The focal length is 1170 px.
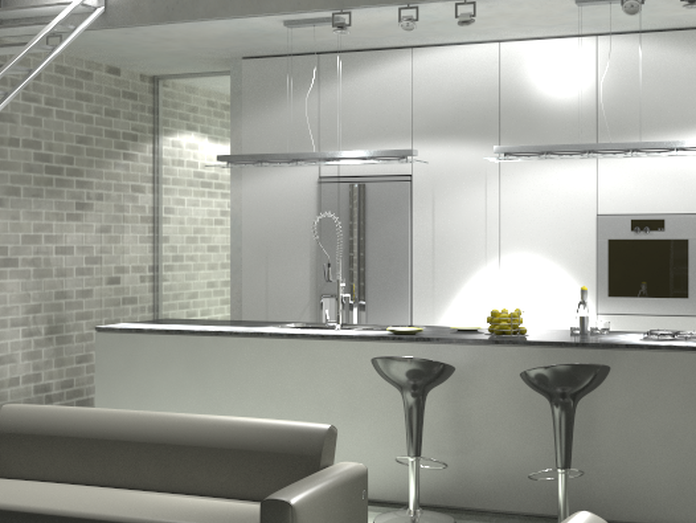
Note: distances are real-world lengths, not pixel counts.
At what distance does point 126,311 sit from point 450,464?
13.6 feet

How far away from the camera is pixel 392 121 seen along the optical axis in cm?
884

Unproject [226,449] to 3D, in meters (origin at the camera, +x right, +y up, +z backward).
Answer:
(-0.55, -0.85, -5.34)

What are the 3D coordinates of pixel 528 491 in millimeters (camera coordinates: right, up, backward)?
(1005, -1281, -6563)

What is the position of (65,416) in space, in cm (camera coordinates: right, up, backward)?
(-138, -75, -573)

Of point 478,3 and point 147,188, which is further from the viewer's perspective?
point 147,188

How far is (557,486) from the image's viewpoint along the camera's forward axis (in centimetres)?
650

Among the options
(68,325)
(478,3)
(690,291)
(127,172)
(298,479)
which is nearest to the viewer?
(298,479)

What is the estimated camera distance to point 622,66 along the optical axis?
8.20 meters

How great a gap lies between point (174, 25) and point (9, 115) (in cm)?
149

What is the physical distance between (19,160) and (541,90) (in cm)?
385

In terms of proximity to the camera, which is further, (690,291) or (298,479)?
(690,291)

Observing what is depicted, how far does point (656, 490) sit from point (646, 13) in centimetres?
310

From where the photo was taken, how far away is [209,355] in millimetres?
7293

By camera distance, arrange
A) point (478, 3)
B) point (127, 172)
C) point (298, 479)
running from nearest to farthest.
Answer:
point (298, 479) → point (478, 3) → point (127, 172)

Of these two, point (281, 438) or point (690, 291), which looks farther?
point (690, 291)

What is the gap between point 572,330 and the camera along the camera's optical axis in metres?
7.11

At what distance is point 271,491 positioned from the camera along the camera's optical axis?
5.21 m

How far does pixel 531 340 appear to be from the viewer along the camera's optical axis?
21.5 feet

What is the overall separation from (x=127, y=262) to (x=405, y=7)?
12.7 feet

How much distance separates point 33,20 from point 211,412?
3.11 metres

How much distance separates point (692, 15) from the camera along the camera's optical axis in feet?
25.0

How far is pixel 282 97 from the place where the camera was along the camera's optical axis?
9.17 meters
